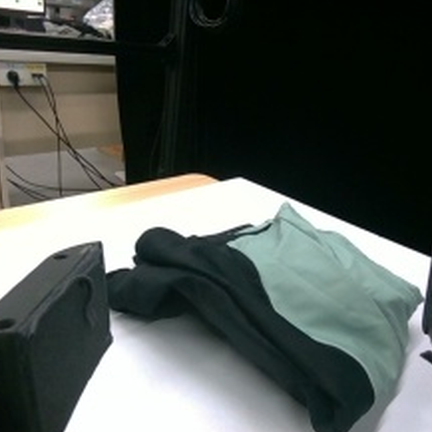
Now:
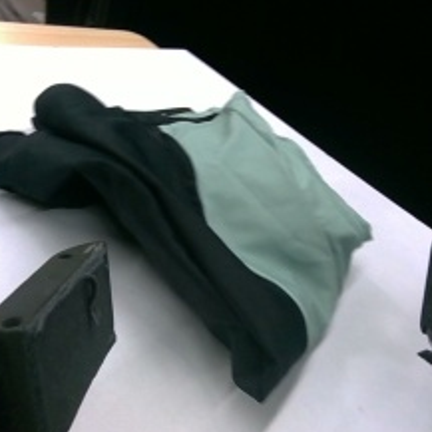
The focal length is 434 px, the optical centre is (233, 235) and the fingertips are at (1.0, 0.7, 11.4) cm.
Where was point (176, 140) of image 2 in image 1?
[240, 251]
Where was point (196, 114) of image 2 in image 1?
[255, 227]
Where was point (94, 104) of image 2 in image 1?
[176, 237]
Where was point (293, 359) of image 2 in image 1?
[365, 408]
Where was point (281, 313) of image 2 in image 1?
[344, 368]
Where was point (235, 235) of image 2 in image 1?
[299, 315]
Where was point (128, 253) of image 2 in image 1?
[218, 345]
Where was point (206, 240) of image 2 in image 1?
[275, 321]
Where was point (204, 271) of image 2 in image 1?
[275, 344]
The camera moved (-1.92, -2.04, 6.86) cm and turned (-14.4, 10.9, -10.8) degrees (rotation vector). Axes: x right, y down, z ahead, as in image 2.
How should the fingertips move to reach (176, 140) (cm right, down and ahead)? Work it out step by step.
In image 1: (240, 251)
Lens distortion: small
Corrected for the turn = (240, 251) rotated by (14.4, -10.9, 10.8) degrees = (163, 133)
Shift in x = 163 - 176 = -13 px
Pixels from centre = 163 - 233 = -70 px
Depth = (focal length * move right - pixels from centre * move ahead) / shift = (434 * (-1.92) - (-70) * 6.86) / (-13) = (-833.28 - (-480.2)) / (-13) = -353.08 / (-13) = 27.2 cm
Right of the camera = (x - centre x) * depth / focal length = (176 - 233) * 27.2 / 434 = -3.6 cm
Down from the camera = (y - centre y) * depth / focal length = (140 - 235) * 27.2 / 434 = -6.0 cm
From the fingertips = (right, down, depth) - fingertips = (-3.6, -6.0, 27.2) - (1.0, 0.7, 11.4) = (-4.6, -6.7, 15.8) cm
If I closed now, would that point be between the fingertips? no
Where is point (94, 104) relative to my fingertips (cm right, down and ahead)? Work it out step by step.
In image 1: (176, 237)
Lens distortion: small
Corrected for the turn = (176, 237) rotated by (14.4, -10.9, 10.8) degrees = (97, 103)
Shift in x = 97 - 94 = 3 px, too small to triangulate
Depth: about 25.6 cm
Right of the camera = (x - centre x) * depth / focal length = (94 - 233) * 25.6 / 434 = -8.2 cm
Down from the camera = (y - centre y) * depth / focal length = (104 - 235) * 25.6 / 434 = -7.7 cm
From the fingertips = (right, down, depth) - fingertips = (-8.2, -7.7, 25.6) - (1.0, 0.7, 11.4) = (-9.2, -8.4, 14.2) cm
If I closed now, would that point be between the fingertips? no
